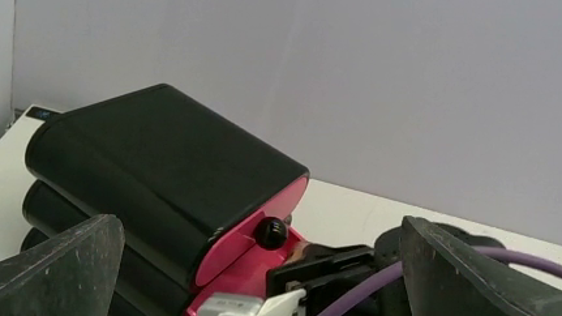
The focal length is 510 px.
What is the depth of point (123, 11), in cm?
70.2
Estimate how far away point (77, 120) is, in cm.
45.5
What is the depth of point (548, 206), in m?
0.89
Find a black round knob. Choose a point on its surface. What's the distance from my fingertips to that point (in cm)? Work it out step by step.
Where the fingertips would meet: at (258, 227), depth ≈ 14.9 cm
Black round knob: at (270, 233), depth ≈ 45.1 cm
Ahead = object depth - fingertip depth = 45.1 - 14.9 = 30.2 cm
Right of the fingertips ≈ 0.0 cm
Down from the fingertips ≈ 3.9 cm
Total distance = sqrt(ahead^2 + right^2 + down^2) = sqrt(30.2^2 + 0.0^2 + 3.9^2) = 30.5 cm
